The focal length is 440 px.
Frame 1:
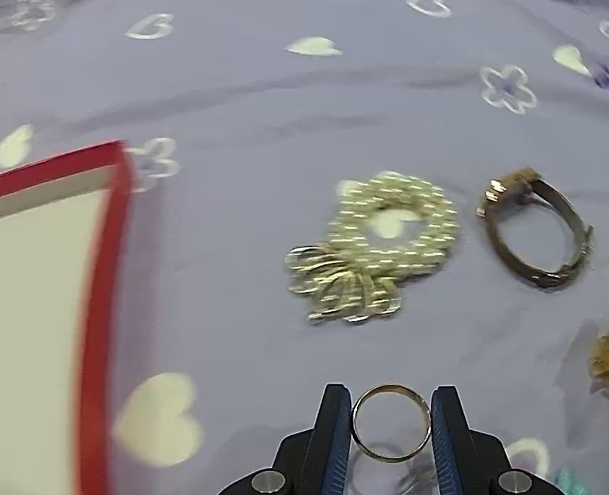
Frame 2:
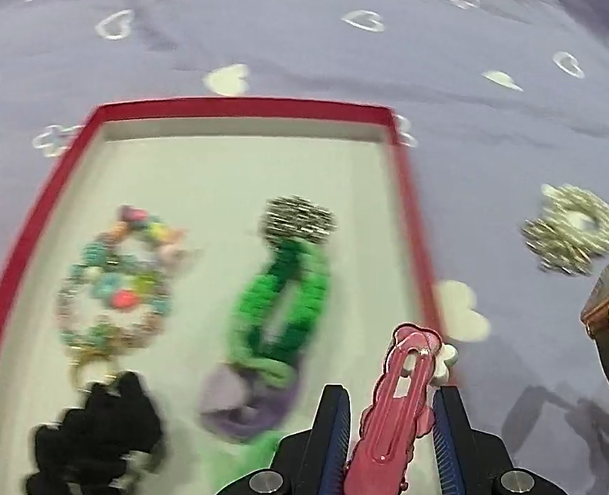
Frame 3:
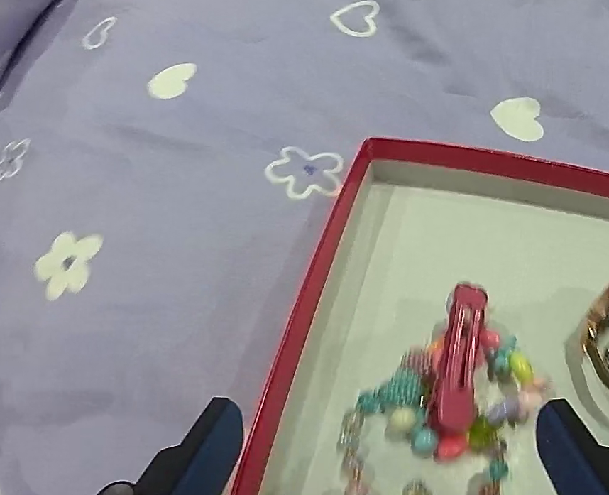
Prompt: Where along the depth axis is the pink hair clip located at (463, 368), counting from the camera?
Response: 5.8 inches

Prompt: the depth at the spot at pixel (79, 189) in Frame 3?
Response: 10.0 inches

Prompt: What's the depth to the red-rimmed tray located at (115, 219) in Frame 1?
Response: 8.0 inches

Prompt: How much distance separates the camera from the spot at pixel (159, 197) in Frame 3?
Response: 9.3 inches

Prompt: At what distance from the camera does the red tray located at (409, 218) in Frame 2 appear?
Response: 8.8 inches

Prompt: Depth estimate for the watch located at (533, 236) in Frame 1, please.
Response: 8.0 inches

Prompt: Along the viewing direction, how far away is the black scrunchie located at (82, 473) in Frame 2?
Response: 5.3 inches

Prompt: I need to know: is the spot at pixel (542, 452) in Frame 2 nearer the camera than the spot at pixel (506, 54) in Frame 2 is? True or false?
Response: true

